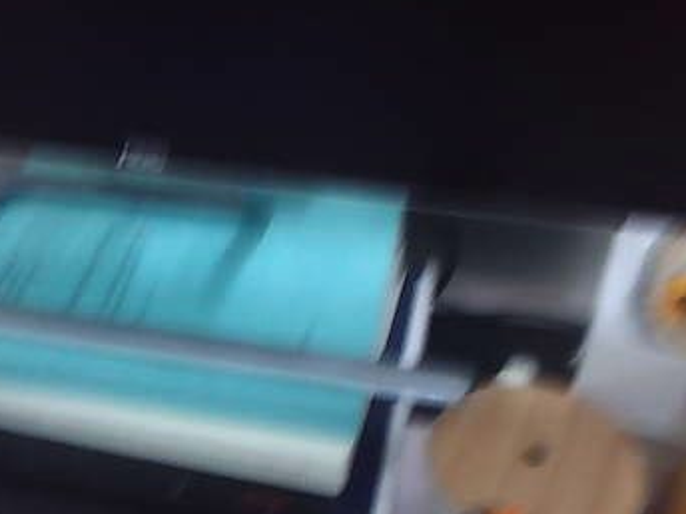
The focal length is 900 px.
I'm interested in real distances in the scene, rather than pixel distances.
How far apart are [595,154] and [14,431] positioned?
0.329 m

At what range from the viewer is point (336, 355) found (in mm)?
469

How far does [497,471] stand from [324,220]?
19.4 centimetres

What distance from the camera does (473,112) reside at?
41.3cm

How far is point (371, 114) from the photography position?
420 millimetres

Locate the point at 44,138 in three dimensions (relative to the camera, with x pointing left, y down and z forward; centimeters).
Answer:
(15.0, -6.0, 45.3)

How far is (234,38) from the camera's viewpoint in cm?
40.5

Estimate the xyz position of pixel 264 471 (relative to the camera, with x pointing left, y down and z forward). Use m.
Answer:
(0.041, 0.112, 0.464)

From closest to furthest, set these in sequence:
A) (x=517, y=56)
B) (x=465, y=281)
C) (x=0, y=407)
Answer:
(x=517, y=56), (x=0, y=407), (x=465, y=281)

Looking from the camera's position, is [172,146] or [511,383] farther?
[511,383]

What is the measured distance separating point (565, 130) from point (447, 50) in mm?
64

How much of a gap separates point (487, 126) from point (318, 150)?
7.9 centimetres

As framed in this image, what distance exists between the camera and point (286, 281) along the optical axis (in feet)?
1.689

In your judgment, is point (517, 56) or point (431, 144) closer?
point (517, 56)

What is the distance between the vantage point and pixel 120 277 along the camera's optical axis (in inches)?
20.07

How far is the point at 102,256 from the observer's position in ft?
1.721

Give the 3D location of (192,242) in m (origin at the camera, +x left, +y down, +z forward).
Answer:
(0.090, -0.009, 0.538)

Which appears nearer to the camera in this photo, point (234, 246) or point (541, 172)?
point (541, 172)

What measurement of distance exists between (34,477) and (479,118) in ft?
0.958

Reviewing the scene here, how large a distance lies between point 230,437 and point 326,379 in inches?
2.34

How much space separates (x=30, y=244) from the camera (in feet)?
1.737

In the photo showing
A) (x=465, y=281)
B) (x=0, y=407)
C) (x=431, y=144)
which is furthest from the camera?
(x=465, y=281)

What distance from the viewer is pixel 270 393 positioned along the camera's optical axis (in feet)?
1.495
